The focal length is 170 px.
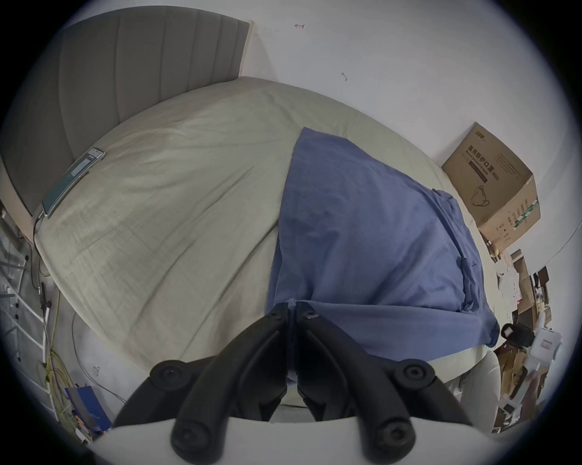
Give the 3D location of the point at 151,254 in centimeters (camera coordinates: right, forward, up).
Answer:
(-13.3, 12.9, -2.1)

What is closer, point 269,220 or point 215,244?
point 215,244

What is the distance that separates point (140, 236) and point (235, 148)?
0.192m

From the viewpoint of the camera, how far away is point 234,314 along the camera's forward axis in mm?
128

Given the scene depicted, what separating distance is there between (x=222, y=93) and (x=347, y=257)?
2.019 ft

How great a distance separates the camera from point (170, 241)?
0.142 m

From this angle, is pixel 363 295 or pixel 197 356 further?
pixel 363 295

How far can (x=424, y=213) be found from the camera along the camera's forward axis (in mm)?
311

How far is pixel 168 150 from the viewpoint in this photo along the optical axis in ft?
0.688

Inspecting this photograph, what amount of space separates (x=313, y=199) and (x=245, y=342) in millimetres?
192

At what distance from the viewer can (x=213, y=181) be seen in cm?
19.9

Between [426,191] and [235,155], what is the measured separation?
18.26 inches

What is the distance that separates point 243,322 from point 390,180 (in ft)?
1.264

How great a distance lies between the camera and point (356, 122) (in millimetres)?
573

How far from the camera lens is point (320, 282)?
0.537 feet

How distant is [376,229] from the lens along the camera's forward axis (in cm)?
23.0

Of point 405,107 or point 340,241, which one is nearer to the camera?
point 340,241

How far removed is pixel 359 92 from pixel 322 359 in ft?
3.764

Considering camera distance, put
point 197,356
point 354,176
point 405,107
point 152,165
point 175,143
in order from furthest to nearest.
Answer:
1. point 405,107
2. point 354,176
3. point 175,143
4. point 152,165
5. point 197,356

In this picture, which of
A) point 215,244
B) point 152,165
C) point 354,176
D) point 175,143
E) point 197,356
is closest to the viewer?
point 197,356

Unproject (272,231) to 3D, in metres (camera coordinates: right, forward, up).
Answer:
(-0.020, 0.182, 0.002)

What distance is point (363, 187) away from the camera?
0.923 ft

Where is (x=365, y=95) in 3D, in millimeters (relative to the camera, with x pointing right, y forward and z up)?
(425, 724, 793)
